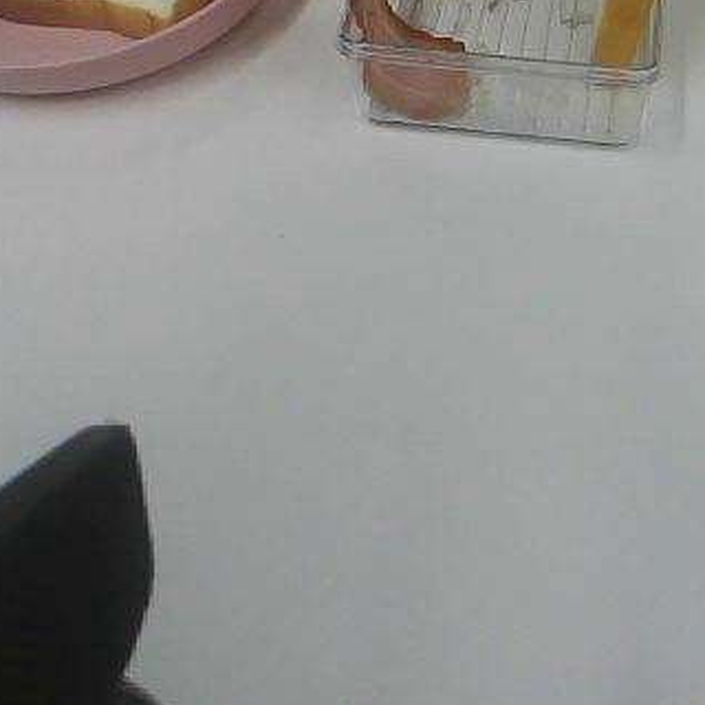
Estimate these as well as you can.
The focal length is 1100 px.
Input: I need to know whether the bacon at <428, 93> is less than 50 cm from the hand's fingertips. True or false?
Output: True
